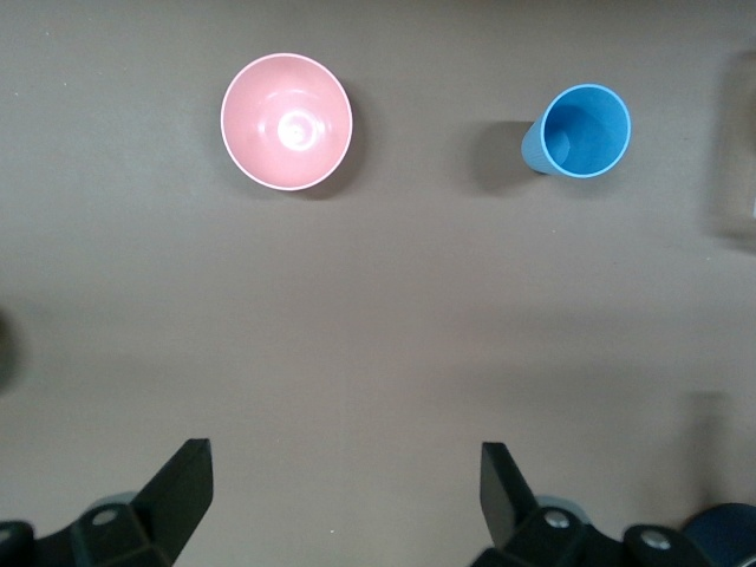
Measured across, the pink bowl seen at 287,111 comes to 13.6 cm.
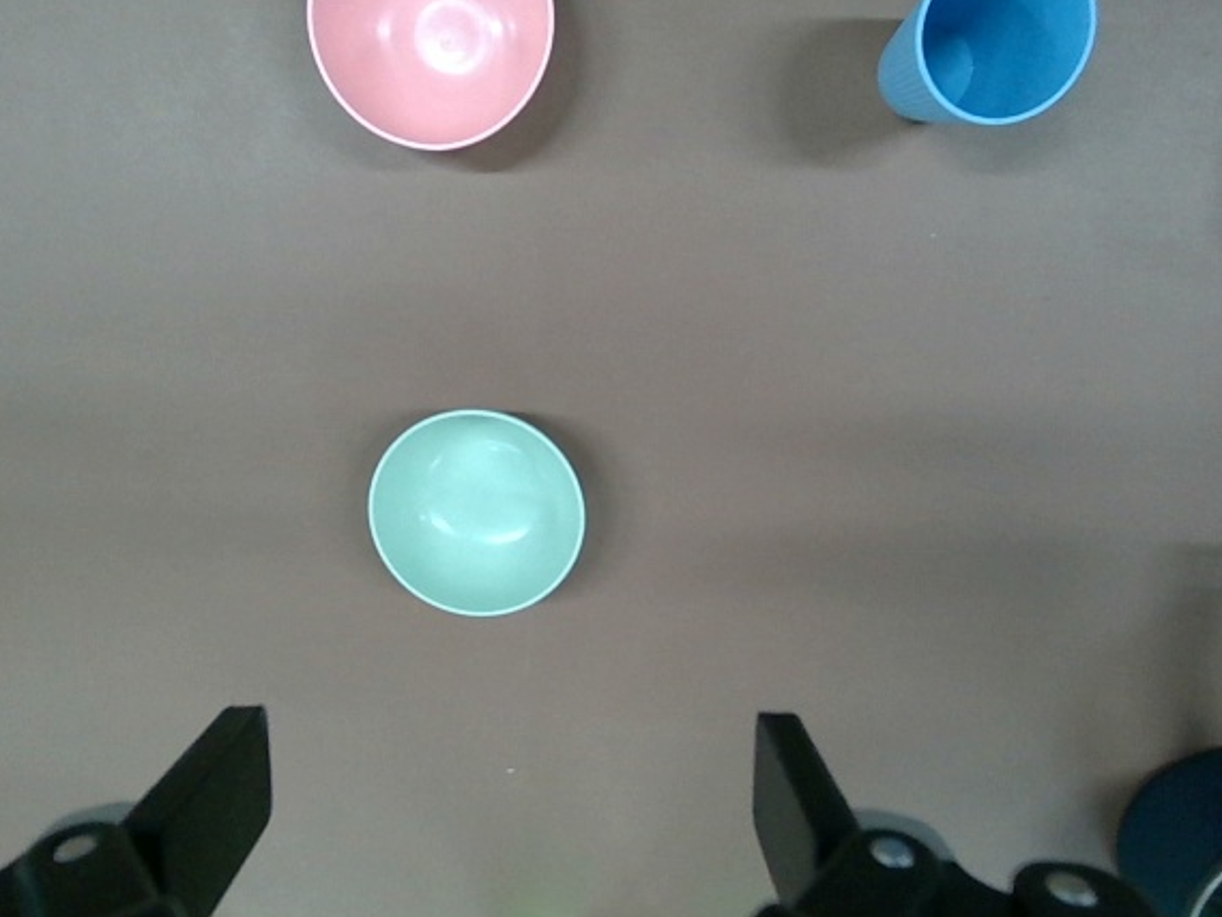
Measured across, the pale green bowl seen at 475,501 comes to 13.9 cm.
